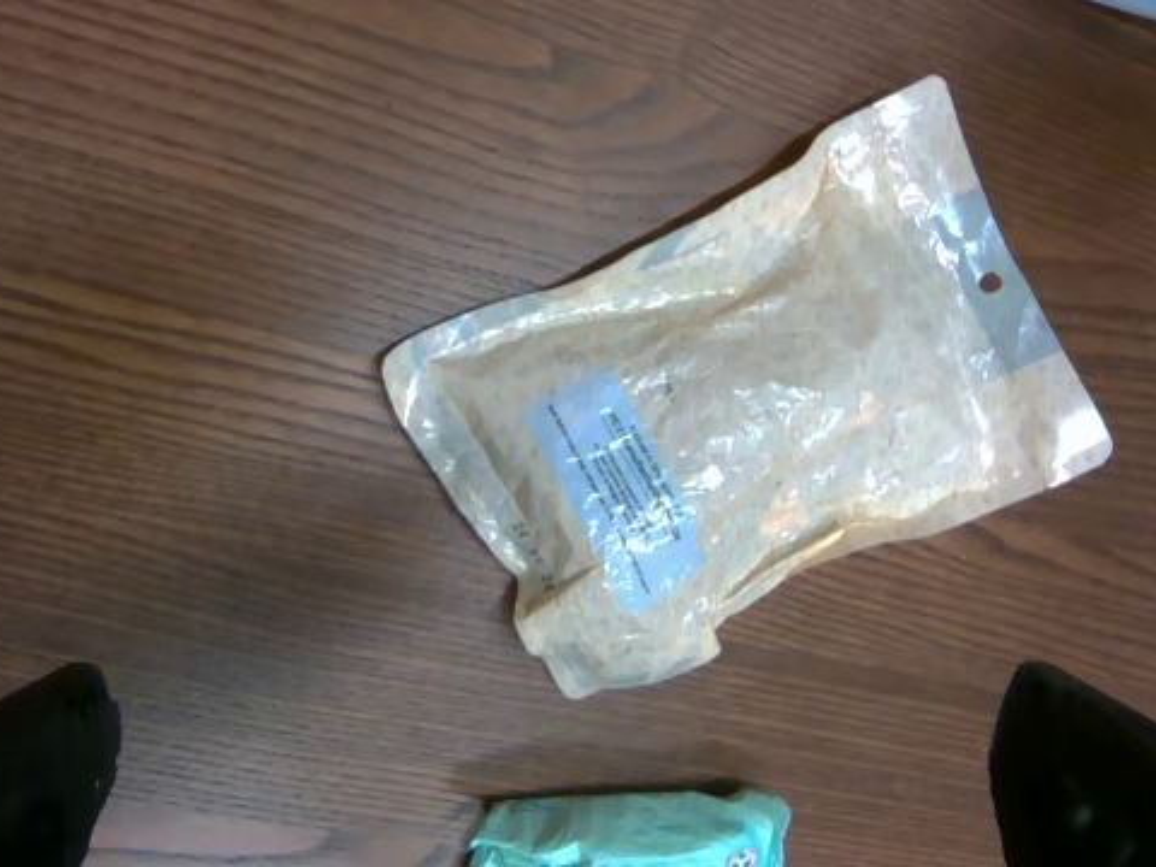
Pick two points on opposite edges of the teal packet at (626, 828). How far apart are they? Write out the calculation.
Physical size ≈ 11.3 cm
Endpoints: (480, 828), (786, 828)
Size in pixels = 786 - 480 = 306 px
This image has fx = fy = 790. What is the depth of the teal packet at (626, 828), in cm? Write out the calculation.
Distance from the camera = focal length * physical size / size in pixels = 790 * 11.3 / 306 = 29.2 cm
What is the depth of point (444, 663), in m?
0.276
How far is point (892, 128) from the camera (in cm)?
28.3
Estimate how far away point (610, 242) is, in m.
0.281
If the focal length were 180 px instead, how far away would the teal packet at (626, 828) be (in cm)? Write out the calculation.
Distance from the camera = focal length * physical size / size in pixels = 180 * 11.3 / 306 = 6.6 cm
